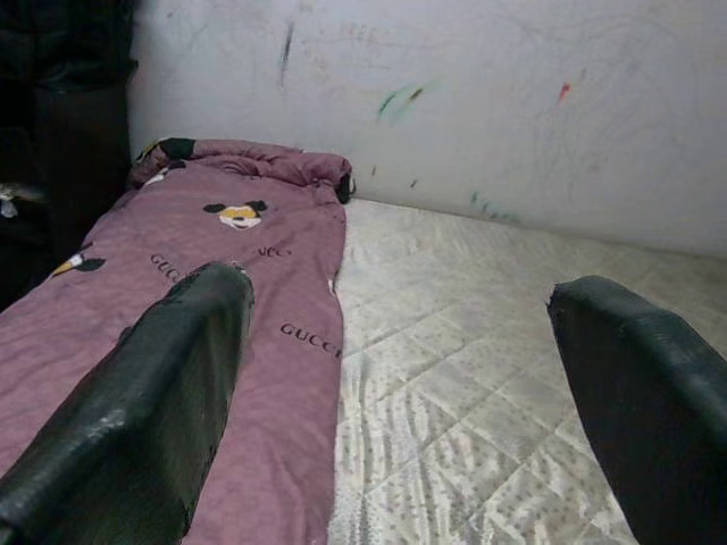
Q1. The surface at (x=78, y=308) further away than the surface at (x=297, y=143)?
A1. no

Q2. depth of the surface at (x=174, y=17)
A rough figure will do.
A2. 1.10 meters

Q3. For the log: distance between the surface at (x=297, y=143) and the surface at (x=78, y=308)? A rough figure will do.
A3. 0.73 meters

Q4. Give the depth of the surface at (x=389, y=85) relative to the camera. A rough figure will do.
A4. 1.18 meters

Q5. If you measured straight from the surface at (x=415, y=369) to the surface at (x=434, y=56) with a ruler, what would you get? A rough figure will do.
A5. 0.81 meters

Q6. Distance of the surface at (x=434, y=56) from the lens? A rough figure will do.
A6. 1.15 meters

